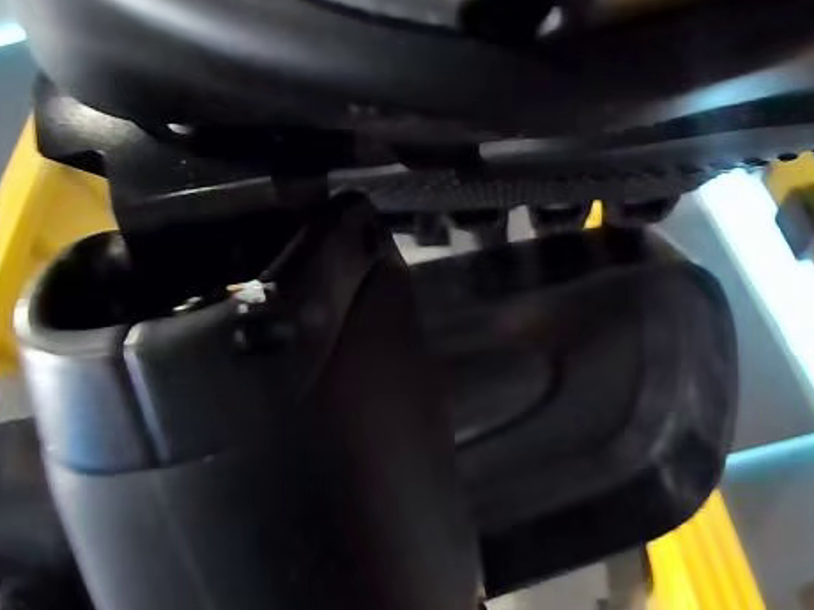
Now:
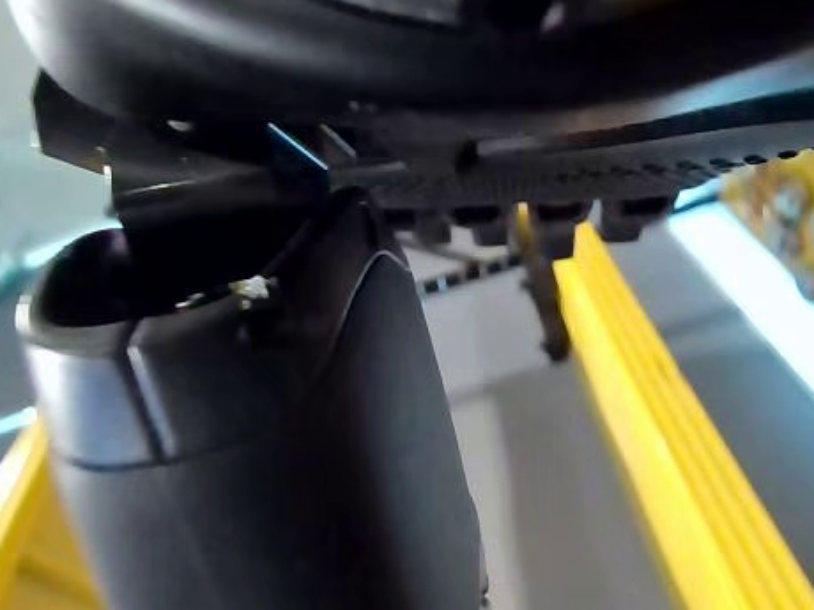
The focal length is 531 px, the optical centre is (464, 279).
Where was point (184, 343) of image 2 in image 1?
on the gripper
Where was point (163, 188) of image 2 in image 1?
moved
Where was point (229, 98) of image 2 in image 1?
on the gripper
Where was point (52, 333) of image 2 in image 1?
on the gripper
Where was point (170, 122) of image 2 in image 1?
on the gripper
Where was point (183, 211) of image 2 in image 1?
on the gripper
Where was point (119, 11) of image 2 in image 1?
on the gripper
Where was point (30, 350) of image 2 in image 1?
on the gripper
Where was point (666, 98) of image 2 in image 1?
on the gripper
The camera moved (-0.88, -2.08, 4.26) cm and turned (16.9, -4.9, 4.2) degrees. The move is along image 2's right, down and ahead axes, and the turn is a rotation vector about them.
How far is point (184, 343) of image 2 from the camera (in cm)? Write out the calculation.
In image 1: it moves with the camera, so can't triangulate
Depth by eye ≈ 5.3 cm
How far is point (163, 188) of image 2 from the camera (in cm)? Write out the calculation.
In image 1: it moved, so can't triangulate
Depth by eye ≈ 6.6 cm
